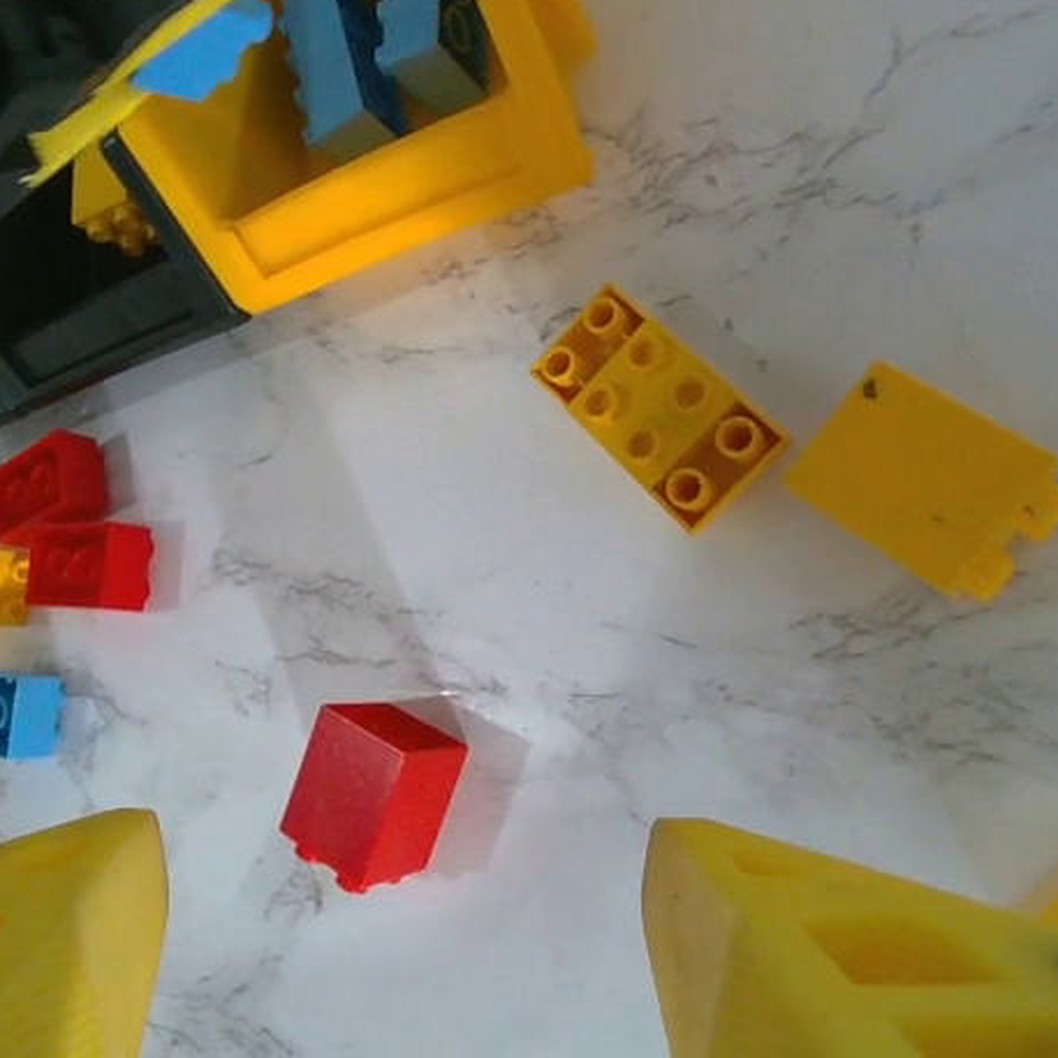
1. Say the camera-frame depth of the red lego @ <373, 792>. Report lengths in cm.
23.6 centimetres
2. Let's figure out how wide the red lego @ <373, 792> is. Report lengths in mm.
43 millimetres
